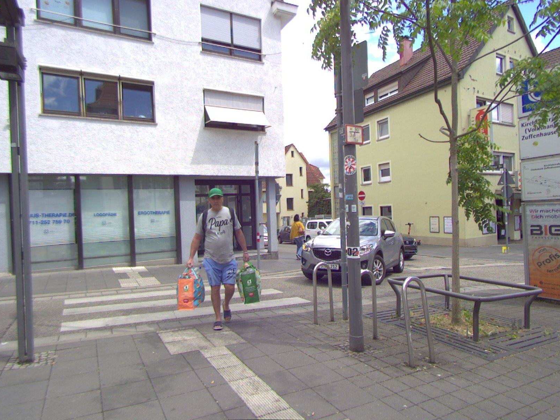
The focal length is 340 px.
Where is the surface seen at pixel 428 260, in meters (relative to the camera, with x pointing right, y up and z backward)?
(5.42, -1.77, -12.77)

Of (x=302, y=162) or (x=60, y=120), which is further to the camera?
(x=302, y=162)

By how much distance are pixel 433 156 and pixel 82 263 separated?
18324 mm

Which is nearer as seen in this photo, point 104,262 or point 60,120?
point 60,120

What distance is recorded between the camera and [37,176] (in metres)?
9.19

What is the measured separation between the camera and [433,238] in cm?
2026

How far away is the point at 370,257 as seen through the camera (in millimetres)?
7842

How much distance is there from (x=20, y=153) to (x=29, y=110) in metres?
6.98

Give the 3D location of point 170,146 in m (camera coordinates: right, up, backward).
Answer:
(-3.43, 1.90, -10.62)

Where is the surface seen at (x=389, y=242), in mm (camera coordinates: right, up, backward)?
(2874, -818, -9219)

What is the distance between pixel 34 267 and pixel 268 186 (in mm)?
7557

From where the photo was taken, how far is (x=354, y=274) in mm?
9174

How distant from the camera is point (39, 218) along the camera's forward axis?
920 centimetres

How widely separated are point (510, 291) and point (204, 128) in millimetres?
9175

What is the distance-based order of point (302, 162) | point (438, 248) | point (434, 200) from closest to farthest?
point (438, 248) → point (434, 200) → point (302, 162)

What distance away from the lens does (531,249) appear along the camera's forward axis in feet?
21.4

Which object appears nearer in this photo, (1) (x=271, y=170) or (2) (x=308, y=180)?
(1) (x=271, y=170)

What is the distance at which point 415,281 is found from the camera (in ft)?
26.9

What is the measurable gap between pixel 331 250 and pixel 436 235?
14358 millimetres

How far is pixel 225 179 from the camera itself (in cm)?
1346

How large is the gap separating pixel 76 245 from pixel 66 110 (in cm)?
360

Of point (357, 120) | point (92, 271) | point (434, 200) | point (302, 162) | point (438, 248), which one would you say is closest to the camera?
point (357, 120)

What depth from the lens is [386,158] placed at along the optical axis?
23319 mm
